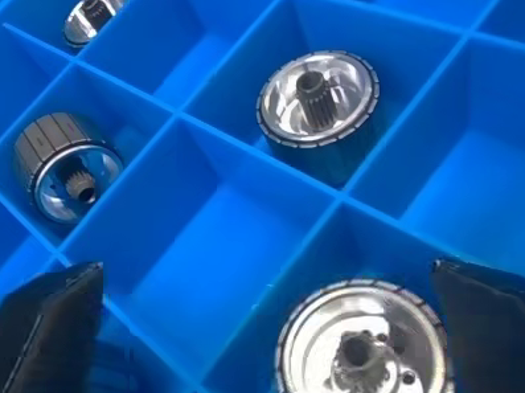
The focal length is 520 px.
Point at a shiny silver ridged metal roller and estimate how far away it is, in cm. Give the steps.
Position in the image: (65, 164)
Opposite edges: (31, 196), (95, 131)
Size in the image = sqrt((95 - 31)^2 + (196 - 131)^2) = 91 px
Actual size ≈ 3.0 cm
Depth = focal length * actual size / size in the image = 520 * 3.0 / 91 = 17.1 cm
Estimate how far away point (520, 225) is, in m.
0.130
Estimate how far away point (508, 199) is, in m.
0.134
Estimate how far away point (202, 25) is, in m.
0.203
